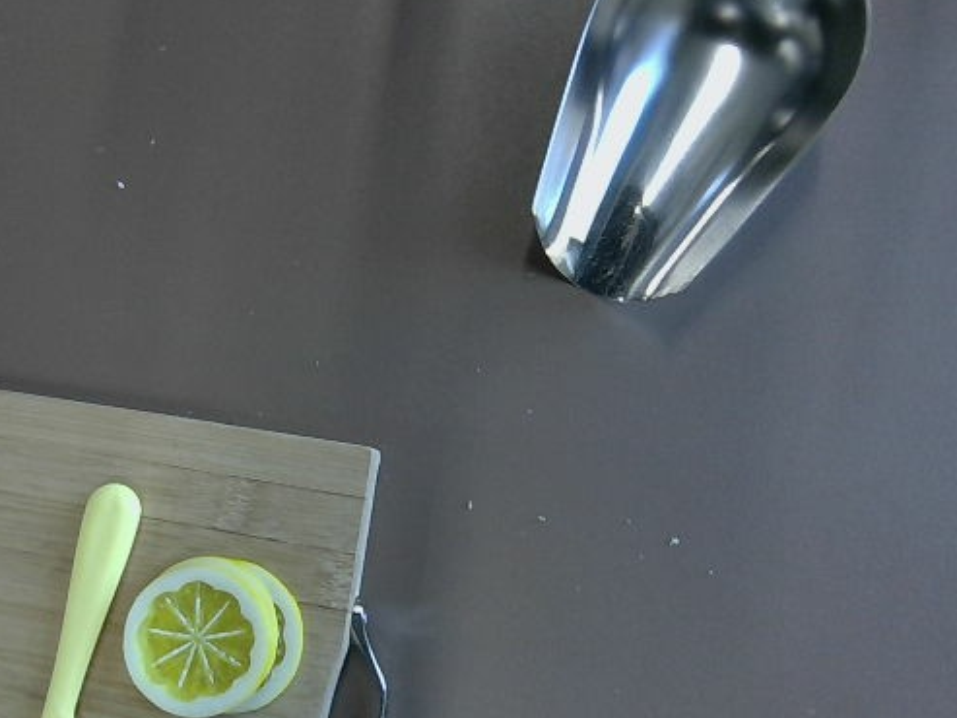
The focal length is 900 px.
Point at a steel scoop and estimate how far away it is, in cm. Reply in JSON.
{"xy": [715, 63], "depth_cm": 33.9}
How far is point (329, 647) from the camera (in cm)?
34.9
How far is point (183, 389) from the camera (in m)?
0.38
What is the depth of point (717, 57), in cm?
33.9
